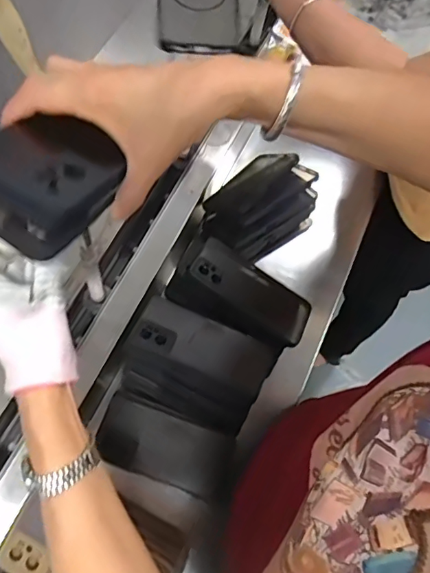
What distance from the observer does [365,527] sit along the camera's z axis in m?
0.243

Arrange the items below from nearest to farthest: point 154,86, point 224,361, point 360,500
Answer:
point 360,500 → point 154,86 → point 224,361

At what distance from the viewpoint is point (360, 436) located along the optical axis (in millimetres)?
284

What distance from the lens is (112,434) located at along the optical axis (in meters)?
0.585

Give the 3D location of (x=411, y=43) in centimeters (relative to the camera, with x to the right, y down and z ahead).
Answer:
(40.3, -50.1, 101.9)

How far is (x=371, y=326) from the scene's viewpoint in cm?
118.7

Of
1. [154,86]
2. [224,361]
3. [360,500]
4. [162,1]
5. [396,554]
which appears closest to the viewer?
[396,554]

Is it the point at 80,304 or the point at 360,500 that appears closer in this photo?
the point at 360,500

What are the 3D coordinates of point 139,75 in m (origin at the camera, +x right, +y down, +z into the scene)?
(-0.046, -0.130, 0.292)

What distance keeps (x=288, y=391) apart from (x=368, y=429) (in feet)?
3.160

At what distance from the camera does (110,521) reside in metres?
0.328

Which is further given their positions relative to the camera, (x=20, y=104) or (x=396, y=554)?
(x=20, y=104)

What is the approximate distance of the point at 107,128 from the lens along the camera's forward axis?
0.998 ft

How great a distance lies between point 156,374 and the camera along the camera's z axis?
606 mm

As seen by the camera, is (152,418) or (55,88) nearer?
(55,88)

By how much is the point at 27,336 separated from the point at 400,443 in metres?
0.247

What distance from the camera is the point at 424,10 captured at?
102.4 centimetres

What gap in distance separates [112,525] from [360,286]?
0.885 meters

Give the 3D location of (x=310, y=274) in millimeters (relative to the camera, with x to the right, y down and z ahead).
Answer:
(212, -27, 1097)

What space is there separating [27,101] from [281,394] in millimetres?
1038

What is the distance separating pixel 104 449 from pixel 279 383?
0.713m

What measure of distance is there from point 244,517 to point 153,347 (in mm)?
210

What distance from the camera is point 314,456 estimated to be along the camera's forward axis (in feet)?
1.126
